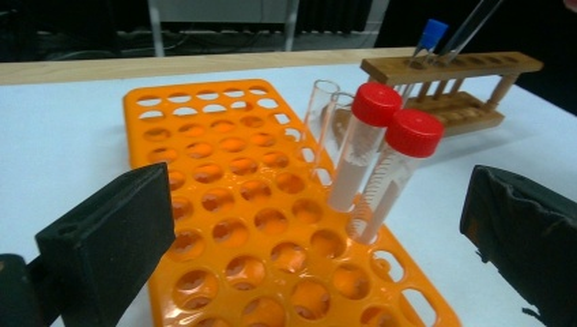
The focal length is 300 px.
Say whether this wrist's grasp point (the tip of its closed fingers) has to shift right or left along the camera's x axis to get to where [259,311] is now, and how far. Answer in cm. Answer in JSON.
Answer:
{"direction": "left", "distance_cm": 2.2}

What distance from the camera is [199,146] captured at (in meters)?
0.20

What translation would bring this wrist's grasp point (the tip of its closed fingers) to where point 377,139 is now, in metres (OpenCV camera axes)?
(0.031, -0.018, 0.020)

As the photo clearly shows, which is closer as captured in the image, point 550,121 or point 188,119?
point 188,119

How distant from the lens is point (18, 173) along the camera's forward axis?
21.5 centimetres

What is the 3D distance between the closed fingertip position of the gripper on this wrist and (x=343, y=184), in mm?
50

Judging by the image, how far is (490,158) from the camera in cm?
32.8

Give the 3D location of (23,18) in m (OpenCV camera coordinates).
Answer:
(-1.287, -0.708, 1.432)

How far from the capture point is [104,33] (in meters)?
1.39

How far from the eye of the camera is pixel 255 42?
2085 millimetres

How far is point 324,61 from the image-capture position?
50.7cm

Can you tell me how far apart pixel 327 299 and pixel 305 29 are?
248.0 centimetres

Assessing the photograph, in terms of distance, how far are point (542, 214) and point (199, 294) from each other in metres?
0.12

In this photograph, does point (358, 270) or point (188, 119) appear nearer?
point (358, 270)

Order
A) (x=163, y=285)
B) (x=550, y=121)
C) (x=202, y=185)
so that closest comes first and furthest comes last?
1. (x=163, y=285)
2. (x=202, y=185)
3. (x=550, y=121)

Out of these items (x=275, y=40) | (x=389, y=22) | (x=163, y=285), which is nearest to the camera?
(x=163, y=285)

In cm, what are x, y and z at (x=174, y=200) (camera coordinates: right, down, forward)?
(-6.2, 2.0, 16.2)

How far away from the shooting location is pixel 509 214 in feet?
0.23

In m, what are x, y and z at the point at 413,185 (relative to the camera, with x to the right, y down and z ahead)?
(0.115, 0.020, 0.273)

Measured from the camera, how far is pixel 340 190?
162 millimetres

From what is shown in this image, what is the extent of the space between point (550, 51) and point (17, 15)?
210.6 cm

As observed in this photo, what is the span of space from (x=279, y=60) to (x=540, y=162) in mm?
377

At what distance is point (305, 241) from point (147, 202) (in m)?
0.10

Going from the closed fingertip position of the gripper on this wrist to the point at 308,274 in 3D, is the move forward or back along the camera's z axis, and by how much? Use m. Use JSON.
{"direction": "forward", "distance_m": 0.026}

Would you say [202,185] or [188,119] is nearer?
[202,185]

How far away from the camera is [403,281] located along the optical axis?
0.474 feet

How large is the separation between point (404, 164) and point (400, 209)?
139mm
